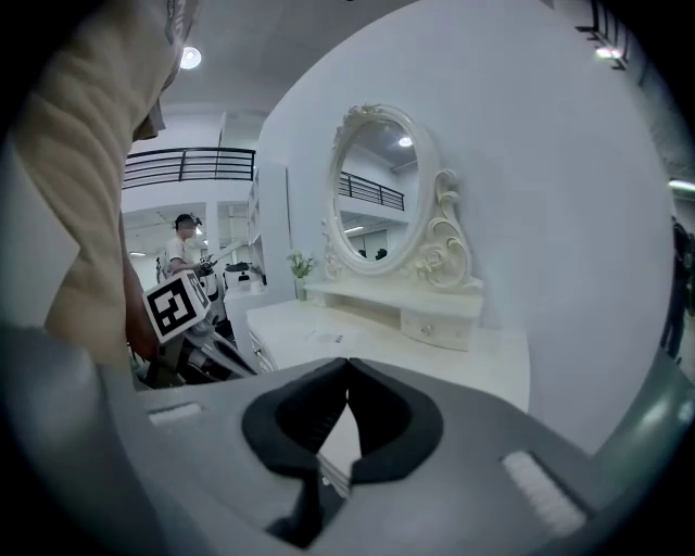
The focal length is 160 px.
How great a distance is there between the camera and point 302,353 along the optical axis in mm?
370

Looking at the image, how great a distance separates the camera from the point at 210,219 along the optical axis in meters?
2.473

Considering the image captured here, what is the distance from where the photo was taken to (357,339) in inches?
16.48

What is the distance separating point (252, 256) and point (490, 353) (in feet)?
7.490

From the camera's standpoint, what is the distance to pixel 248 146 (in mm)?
2787

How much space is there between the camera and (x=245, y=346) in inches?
47.98

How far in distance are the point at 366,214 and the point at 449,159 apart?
369 millimetres

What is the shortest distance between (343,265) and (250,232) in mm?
1695

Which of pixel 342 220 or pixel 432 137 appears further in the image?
pixel 342 220

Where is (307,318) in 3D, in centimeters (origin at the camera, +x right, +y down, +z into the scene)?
(-15.4, 16.0, 61.0)

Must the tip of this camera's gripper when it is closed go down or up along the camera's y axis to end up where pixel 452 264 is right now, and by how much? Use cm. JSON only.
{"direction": "up", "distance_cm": 8.6}

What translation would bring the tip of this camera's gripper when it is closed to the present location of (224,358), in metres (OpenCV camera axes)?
(-0.158, 0.056, 0.069)

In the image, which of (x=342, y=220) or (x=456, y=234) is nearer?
(x=456, y=234)

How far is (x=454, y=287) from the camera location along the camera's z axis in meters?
0.388

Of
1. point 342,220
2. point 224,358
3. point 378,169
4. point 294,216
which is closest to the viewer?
point 224,358

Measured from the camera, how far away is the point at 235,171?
2651 mm

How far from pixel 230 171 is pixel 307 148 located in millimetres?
2991

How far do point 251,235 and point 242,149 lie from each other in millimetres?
2692

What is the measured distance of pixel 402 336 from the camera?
1.334 ft

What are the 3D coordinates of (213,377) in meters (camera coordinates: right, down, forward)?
(-0.177, 0.132, 0.160)

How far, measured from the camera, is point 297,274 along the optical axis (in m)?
0.892

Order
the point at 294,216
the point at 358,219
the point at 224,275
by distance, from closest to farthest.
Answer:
the point at 358,219
the point at 294,216
the point at 224,275

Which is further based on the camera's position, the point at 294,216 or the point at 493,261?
the point at 294,216

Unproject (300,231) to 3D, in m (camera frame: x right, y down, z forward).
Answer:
(-0.368, -0.350, 1.217)

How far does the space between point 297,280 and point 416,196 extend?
732 millimetres

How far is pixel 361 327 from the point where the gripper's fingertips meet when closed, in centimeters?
39.6

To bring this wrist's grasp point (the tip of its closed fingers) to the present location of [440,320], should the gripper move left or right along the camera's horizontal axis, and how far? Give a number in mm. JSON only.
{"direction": "right", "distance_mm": 202}
